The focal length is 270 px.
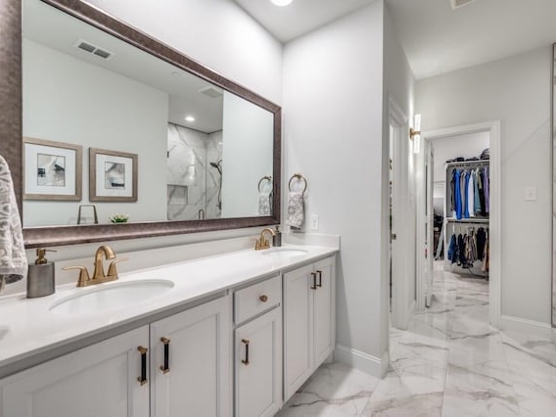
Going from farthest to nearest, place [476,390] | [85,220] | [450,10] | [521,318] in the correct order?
[521,318] → [450,10] → [476,390] → [85,220]

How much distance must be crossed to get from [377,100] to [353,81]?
0.25 m

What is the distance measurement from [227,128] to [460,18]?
6.71ft

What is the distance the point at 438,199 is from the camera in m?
5.93

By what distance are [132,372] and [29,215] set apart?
757 mm

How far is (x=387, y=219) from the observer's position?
6.64ft

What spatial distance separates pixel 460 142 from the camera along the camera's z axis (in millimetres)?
5123

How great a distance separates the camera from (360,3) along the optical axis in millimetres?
1942

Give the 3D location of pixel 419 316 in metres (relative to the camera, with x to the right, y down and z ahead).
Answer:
(1.52, 1.16, 2.86)

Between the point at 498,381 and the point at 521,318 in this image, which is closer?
the point at 498,381

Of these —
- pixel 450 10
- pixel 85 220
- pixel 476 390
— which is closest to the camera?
pixel 85 220

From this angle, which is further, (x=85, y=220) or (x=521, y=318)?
(x=521, y=318)

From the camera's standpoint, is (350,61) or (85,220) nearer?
(85,220)

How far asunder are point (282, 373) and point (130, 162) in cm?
137

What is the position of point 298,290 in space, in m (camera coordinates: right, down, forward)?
(0.12, 0.48, 1.60)

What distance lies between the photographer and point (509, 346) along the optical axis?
7.38 ft

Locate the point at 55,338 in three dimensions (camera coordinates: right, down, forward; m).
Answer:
(-0.56, 0.32, 0.70)

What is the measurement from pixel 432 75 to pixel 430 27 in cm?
95

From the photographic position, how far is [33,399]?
69 cm

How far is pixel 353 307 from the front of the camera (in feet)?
6.51

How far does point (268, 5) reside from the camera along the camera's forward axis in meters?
1.98

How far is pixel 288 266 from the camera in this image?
1.49m

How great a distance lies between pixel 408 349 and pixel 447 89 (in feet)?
8.91
